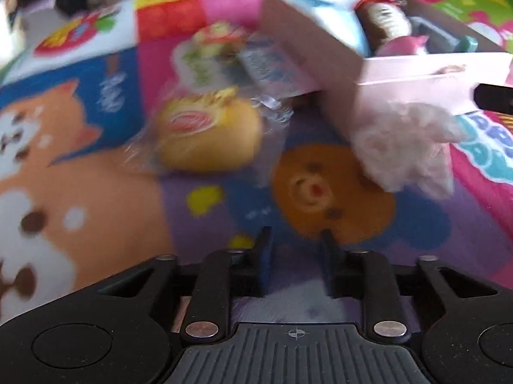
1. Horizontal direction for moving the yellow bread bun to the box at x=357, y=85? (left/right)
right
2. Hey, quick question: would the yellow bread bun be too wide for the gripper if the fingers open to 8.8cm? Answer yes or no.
no
